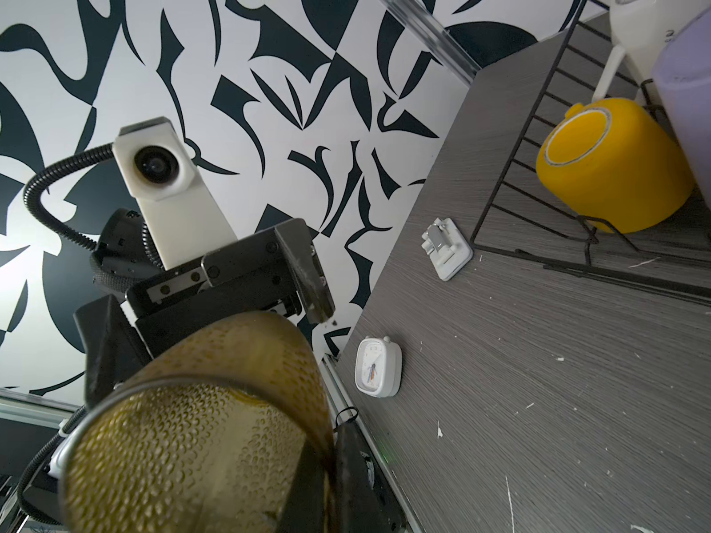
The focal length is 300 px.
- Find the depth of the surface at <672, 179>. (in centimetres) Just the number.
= 26.5
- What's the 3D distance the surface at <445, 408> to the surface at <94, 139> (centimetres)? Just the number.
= 71.9
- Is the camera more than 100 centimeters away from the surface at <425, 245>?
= No
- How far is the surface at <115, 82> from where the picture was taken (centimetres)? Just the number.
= 49.4
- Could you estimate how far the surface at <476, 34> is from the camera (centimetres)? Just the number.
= 65.0
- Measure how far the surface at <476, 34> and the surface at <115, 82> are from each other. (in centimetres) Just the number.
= 70.4
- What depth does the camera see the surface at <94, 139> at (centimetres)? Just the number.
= 49.7
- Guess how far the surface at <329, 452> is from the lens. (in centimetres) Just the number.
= 7.6
